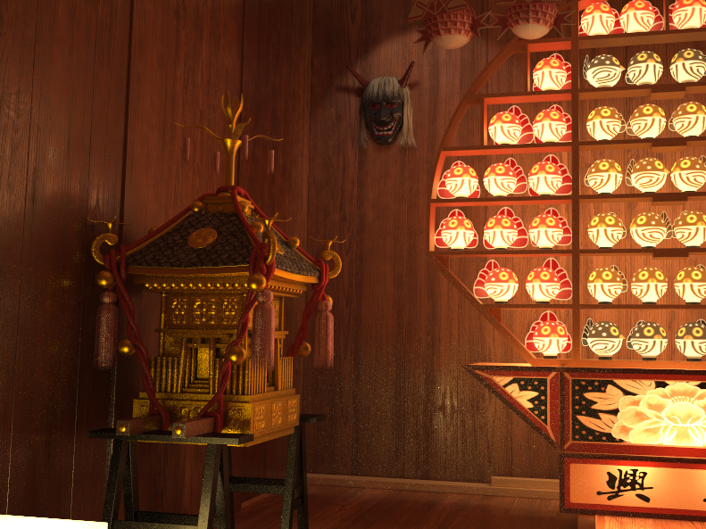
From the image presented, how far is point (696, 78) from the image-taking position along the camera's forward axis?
306 cm

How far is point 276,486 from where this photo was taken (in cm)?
271

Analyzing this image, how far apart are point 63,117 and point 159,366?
0.77 m

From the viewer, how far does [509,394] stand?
9.86ft

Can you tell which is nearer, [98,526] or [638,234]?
[98,526]

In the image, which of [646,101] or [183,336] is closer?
[183,336]

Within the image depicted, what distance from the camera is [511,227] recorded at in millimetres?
3197

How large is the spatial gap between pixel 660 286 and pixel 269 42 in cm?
206

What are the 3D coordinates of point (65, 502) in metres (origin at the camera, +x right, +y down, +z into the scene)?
(-0.81, 0.68, 2.32)

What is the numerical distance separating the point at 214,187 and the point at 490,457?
1.81m

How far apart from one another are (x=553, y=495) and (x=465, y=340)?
2.72ft

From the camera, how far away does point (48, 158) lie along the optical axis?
2260mm

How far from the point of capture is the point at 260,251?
2266 mm

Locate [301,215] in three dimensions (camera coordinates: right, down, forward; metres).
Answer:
(-0.26, -0.25, 4.06)

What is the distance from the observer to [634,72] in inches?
122

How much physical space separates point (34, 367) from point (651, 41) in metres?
2.58

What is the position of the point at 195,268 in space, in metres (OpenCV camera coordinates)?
(-0.46, 0.01, 2.35)

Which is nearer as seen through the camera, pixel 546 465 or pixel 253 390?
pixel 253 390

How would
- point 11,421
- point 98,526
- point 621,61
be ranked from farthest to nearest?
point 621,61 > point 11,421 > point 98,526

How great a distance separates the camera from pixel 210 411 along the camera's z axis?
2.30 metres

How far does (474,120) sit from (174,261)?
6.70 ft

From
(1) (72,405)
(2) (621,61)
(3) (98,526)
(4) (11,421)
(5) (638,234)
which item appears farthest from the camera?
(2) (621,61)

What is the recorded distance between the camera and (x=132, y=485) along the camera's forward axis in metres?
2.31
